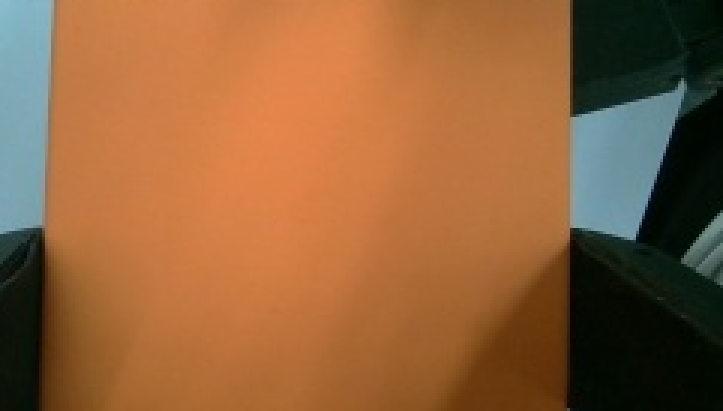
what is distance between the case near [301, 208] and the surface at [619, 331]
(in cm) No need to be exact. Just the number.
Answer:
4
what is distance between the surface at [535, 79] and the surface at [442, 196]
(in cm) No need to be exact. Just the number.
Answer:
2
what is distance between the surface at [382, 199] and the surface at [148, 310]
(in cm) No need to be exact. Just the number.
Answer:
3
